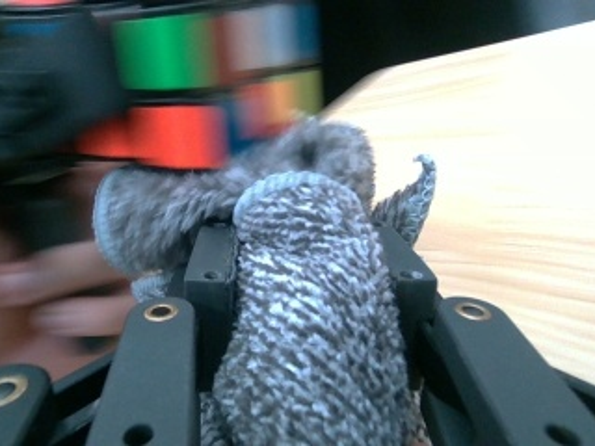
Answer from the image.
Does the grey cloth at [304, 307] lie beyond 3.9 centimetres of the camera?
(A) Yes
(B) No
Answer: A
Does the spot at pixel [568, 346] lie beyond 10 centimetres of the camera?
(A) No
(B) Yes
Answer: B
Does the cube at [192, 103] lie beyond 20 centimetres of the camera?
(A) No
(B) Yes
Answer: A
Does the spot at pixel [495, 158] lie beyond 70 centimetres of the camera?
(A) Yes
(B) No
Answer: B
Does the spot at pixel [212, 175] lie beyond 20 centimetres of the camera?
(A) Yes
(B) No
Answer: B
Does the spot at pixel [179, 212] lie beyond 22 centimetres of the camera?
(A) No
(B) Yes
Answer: A
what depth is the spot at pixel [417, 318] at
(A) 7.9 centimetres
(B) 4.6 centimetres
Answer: A
